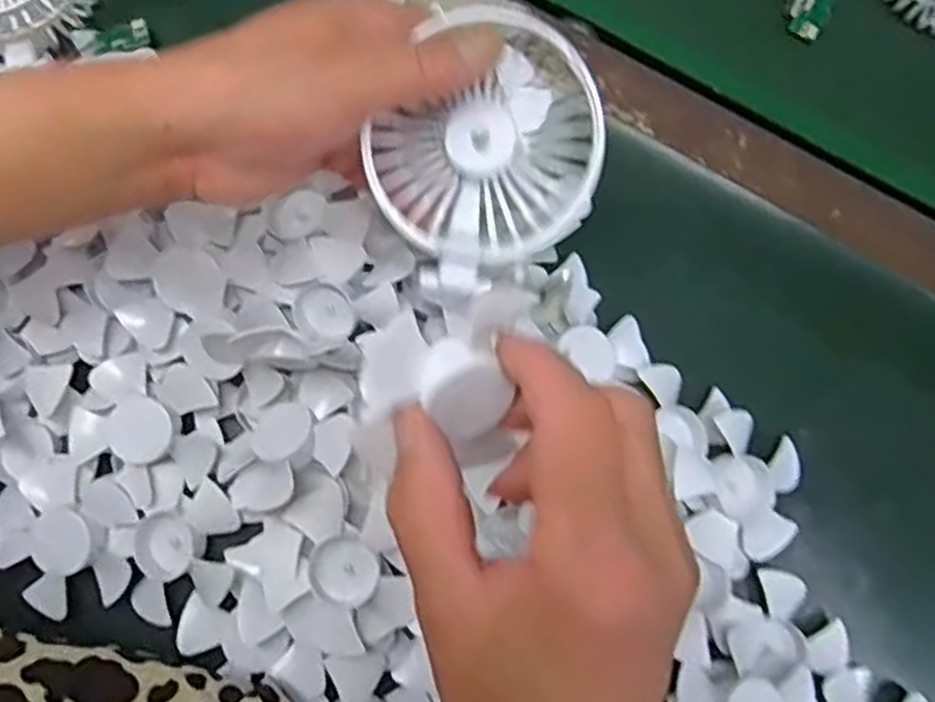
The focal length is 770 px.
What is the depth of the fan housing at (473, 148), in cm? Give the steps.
Endpoints: (475, 4), (475, 273)
Actual size ≈ 10.5 cm
Size in pixels = 273 - 4 = 269 px
Distance from the camera = focal length * actual size / size in pixels = 770 * 10.5 / 269 = 30.1 cm
